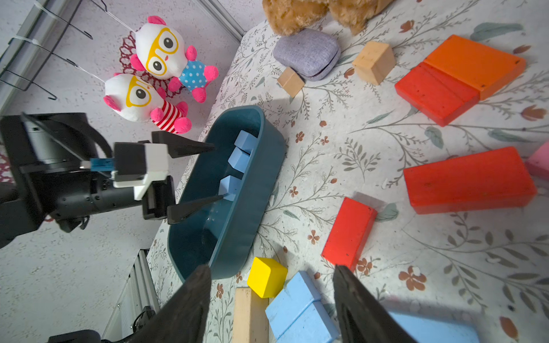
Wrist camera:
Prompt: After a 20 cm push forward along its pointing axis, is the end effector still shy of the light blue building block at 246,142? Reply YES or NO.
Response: YES

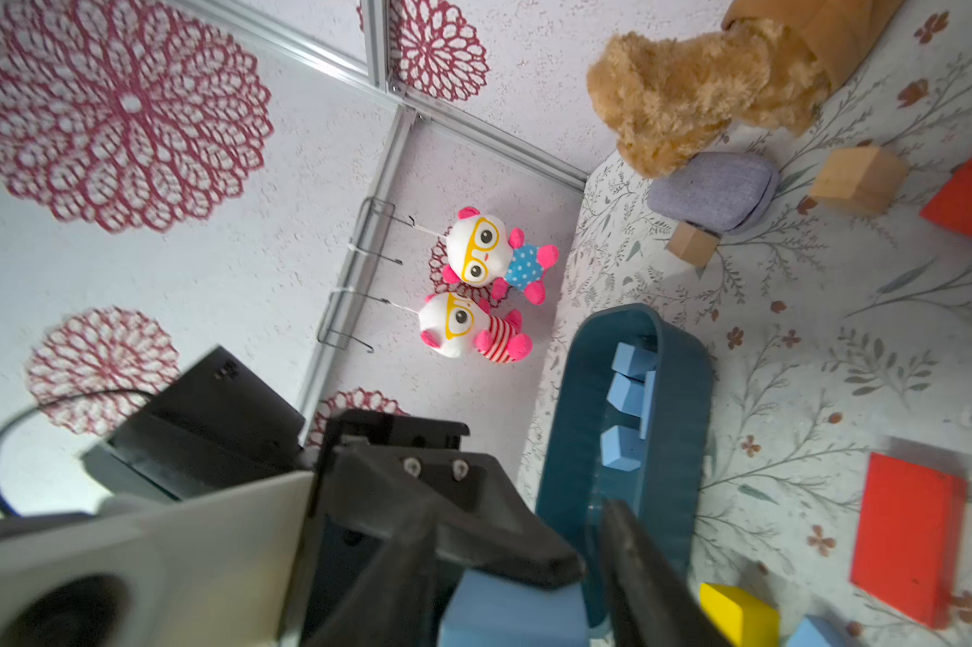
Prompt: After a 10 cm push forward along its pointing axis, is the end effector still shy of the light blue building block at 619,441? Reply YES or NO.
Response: YES

